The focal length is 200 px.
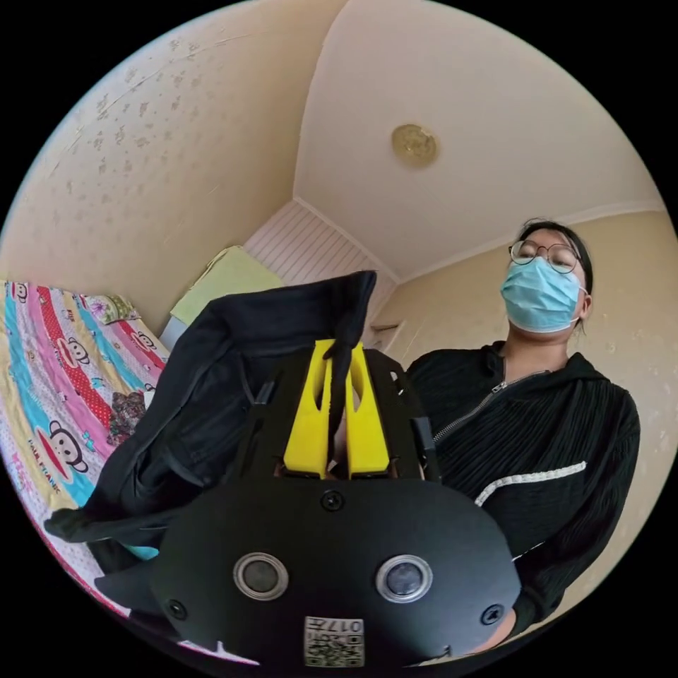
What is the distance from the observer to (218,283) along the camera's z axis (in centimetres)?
242.7

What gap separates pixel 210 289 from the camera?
7.782 ft

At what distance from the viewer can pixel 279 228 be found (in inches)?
116.94

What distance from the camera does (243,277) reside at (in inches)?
102.29

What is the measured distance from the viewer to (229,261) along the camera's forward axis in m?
2.514

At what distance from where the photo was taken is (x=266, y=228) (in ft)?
9.519

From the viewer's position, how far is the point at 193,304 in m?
2.249

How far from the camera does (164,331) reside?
209.5 cm

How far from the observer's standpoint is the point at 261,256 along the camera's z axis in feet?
9.493
